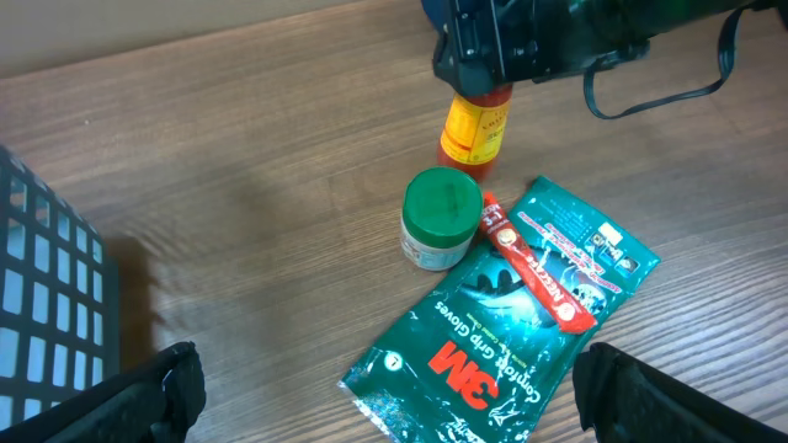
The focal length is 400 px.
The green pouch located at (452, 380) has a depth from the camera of 0.326 metres.
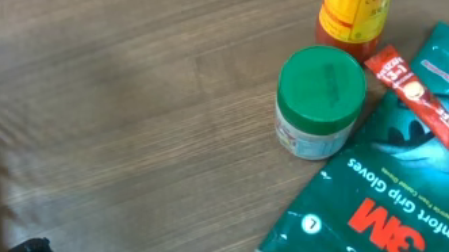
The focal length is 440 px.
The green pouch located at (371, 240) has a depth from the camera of 0.342 metres.
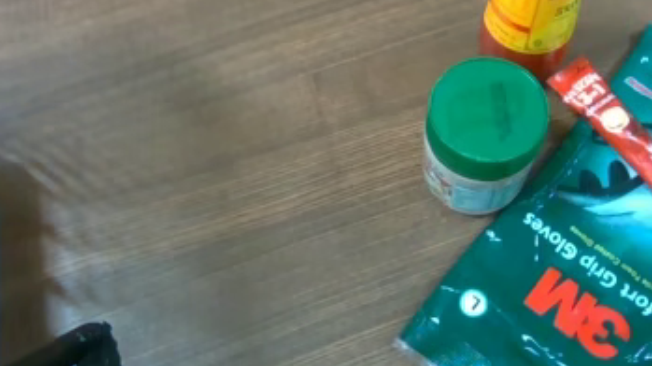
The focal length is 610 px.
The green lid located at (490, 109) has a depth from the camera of 0.327 metres.
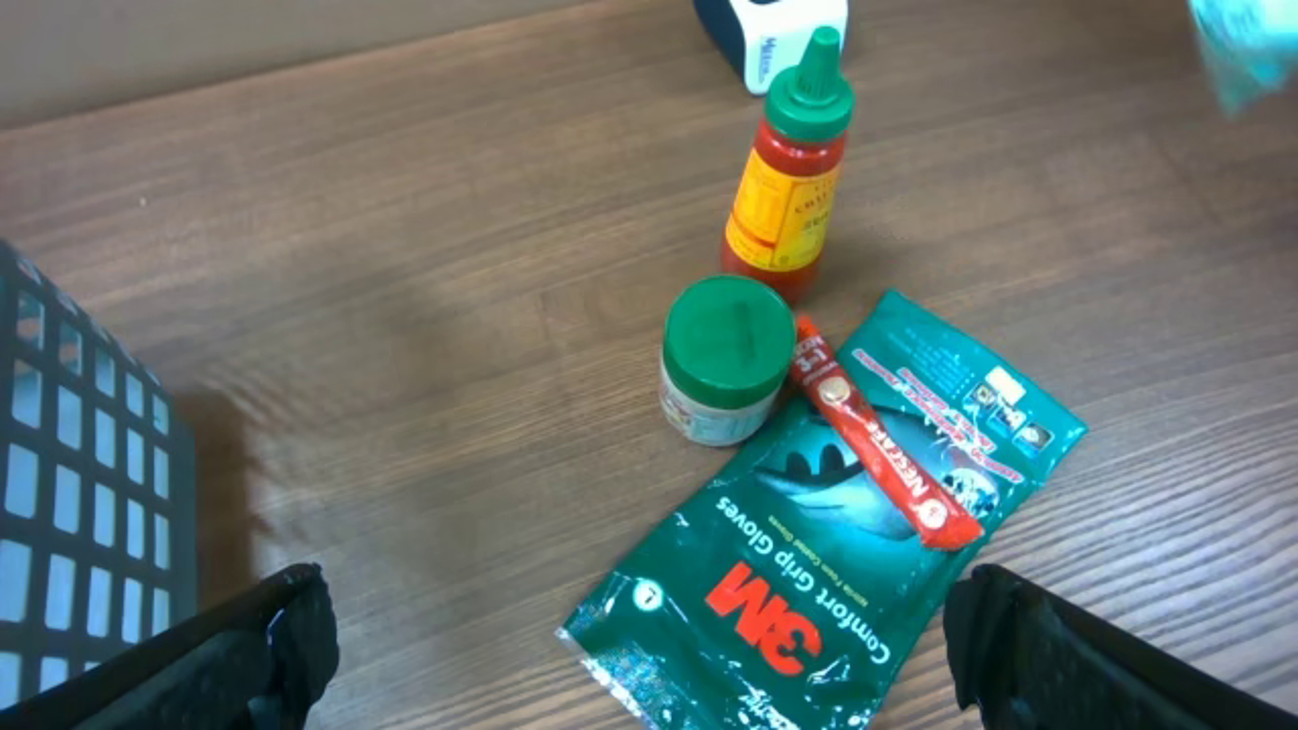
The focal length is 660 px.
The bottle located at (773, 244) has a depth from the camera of 0.368 metres.
